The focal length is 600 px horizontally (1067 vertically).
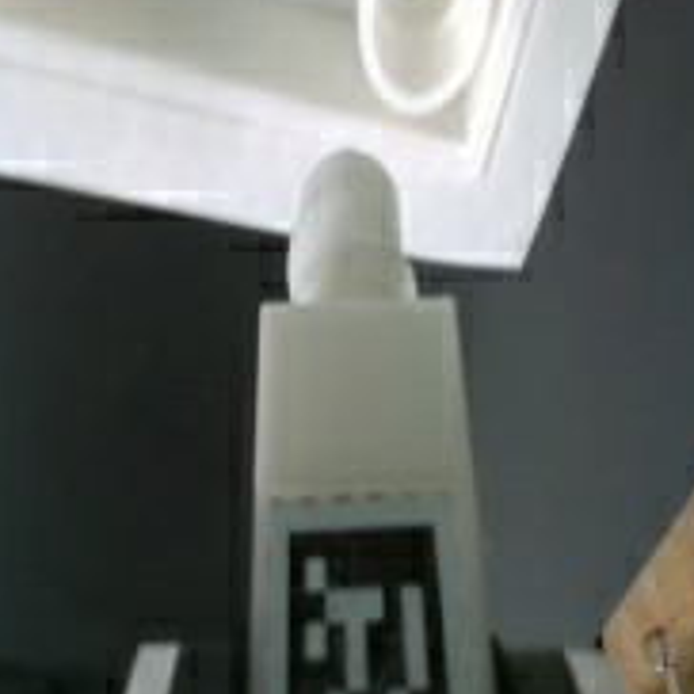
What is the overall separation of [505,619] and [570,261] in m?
0.165

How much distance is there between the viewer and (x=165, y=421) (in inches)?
10.32

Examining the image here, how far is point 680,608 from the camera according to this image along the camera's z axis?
62.07 inches

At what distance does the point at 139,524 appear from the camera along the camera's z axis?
11.62 inches

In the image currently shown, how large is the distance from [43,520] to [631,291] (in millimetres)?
271

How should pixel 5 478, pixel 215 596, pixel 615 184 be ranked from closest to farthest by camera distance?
1. pixel 615 184
2. pixel 5 478
3. pixel 215 596

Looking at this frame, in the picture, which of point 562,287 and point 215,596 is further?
point 215,596

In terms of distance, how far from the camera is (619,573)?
1.126ft

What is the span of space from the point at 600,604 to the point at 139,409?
267 millimetres

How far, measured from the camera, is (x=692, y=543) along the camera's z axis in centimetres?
144.7

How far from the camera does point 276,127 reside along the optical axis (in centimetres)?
16.7

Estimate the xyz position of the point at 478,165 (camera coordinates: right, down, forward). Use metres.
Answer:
(0.038, -0.029, 0.176)

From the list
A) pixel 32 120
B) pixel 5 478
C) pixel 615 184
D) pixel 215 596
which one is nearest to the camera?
pixel 32 120

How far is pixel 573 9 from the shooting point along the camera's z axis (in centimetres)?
15.7

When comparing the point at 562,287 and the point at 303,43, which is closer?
the point at 303,43

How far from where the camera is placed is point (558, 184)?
0.718 ft

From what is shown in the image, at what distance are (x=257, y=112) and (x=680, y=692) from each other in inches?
78.81

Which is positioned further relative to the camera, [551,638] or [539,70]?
[551,638]

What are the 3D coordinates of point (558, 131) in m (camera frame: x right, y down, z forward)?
(0.060, -0.034, 0.173)

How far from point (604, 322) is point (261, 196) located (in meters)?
0.152

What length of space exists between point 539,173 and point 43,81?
138mm

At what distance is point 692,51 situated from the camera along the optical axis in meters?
0.199

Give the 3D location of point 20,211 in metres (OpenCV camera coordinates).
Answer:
(-0.114, -0.027, 0.208)
